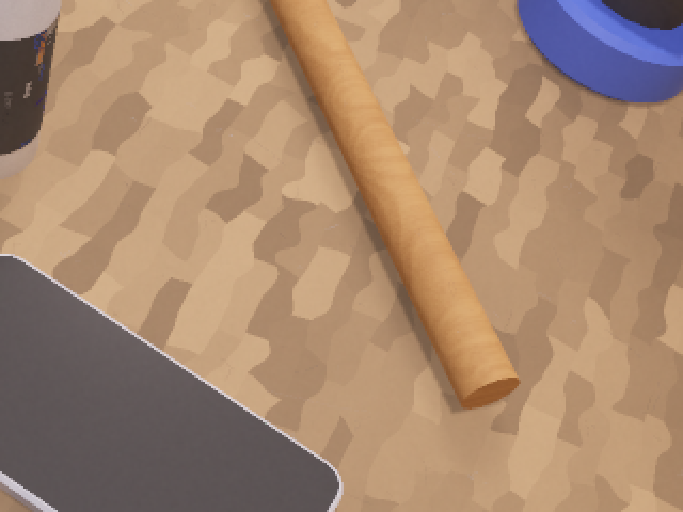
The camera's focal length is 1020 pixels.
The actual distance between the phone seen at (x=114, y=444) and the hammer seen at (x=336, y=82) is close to 8 in.
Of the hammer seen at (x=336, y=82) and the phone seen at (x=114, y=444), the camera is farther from the hammer.
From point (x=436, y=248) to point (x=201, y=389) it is 5 in.
